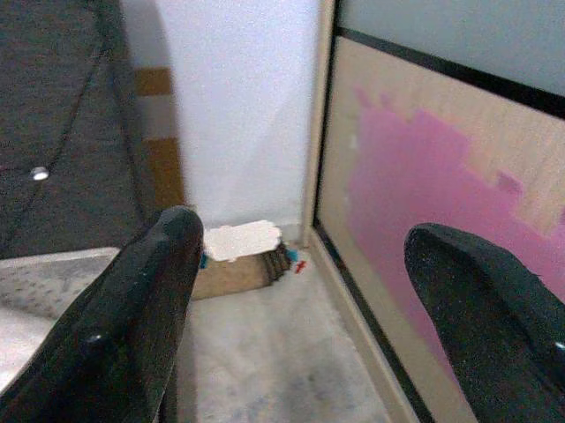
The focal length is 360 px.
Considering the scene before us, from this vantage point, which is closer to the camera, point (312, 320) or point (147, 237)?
point (147, 237)

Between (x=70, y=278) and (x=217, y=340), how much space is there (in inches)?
16.69

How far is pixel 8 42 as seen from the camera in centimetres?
45.4

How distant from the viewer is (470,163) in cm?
49.8

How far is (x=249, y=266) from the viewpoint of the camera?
3.312 feet

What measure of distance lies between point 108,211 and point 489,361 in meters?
0.632

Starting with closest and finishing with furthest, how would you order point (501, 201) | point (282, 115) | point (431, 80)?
point (501, 201) → point (431, 80) → point (282, 115)

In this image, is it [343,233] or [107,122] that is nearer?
[107,122]

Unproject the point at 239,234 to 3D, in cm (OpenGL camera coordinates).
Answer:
(-14.0, -6.5, -107.6)

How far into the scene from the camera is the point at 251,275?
39.49 inches

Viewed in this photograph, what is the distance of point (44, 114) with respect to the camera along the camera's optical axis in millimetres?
504

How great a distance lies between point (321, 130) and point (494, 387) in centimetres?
97.1

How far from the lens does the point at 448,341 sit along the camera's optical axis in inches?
3.27

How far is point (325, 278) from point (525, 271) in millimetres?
1016

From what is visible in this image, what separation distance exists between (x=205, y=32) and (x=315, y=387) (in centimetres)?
88.2

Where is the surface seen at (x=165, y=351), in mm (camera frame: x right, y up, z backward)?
(-25, -29, -74)

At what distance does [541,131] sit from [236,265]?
30.70 inches

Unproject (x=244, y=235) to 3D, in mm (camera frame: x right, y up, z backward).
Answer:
(-126, -67, -1078)

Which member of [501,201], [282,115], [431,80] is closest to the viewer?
[501,201]

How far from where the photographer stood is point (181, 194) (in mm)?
1010

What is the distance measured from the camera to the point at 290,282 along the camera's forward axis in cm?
107.6

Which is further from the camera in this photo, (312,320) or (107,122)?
(312,320)

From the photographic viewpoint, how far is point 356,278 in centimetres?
90.9
